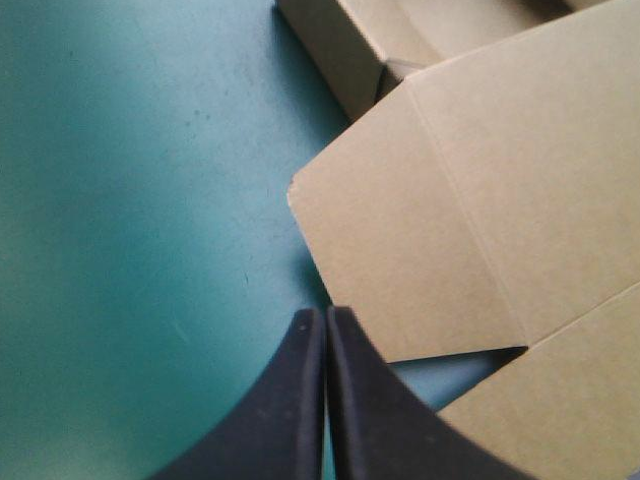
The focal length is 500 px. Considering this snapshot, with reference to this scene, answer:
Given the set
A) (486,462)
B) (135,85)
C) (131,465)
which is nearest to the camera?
(486,462)

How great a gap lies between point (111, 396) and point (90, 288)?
7.2cm

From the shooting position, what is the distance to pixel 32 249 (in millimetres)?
349

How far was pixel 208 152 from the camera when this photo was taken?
1.256 feet

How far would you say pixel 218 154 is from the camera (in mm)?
382

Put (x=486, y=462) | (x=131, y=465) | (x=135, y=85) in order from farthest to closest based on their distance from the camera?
(x=135, y=85) → (x=131, y=465) → (x=486, y=462)

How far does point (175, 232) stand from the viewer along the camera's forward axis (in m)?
0.358

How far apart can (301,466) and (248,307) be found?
28.2cm

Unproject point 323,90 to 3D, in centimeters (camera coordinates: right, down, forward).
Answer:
(0.3, -12.4, 40.8)

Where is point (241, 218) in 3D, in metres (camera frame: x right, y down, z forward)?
(-0.057, -0.016, 0.364)

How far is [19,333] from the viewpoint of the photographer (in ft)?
1.078

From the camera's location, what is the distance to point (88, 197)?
36.5 centimetres

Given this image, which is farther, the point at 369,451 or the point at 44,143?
the point at 44,143

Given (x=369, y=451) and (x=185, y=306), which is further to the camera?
(x=185, y=306)

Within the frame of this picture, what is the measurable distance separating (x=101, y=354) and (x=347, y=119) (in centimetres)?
24.5

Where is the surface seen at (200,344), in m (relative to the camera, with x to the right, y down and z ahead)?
(-0.077, 0.067, 0.331)

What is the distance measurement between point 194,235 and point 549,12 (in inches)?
14.40

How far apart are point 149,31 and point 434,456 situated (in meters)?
0.447

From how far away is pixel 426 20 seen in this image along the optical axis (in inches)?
17.24

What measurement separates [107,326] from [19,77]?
8.92 inches

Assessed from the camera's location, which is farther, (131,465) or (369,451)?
(131,465)

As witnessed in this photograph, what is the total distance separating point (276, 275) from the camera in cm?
34.9

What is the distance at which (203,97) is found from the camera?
402mm
